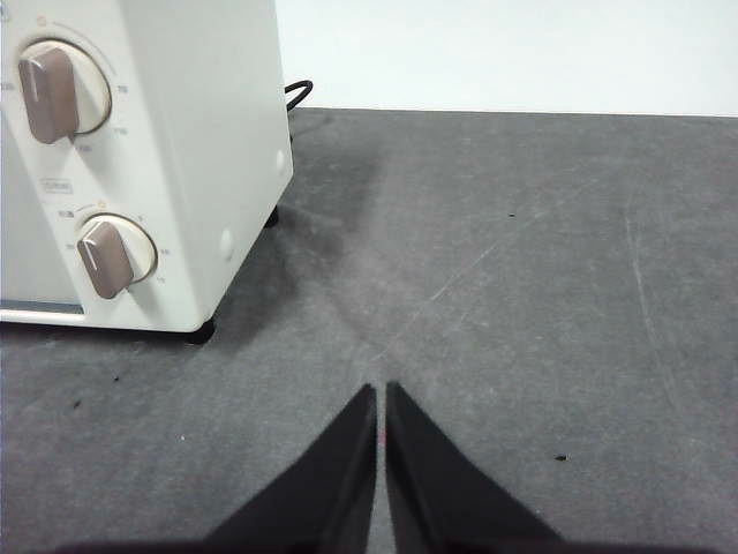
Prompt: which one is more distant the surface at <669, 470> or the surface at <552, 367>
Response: the surface at <552, 367>

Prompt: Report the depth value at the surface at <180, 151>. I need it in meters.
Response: roughly 0.234m

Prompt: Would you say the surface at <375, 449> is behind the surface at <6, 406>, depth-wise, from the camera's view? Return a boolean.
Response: false

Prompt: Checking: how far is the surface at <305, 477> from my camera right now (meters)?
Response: roughly 0.081m

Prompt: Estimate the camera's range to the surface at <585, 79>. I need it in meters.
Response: roughly 0.624m

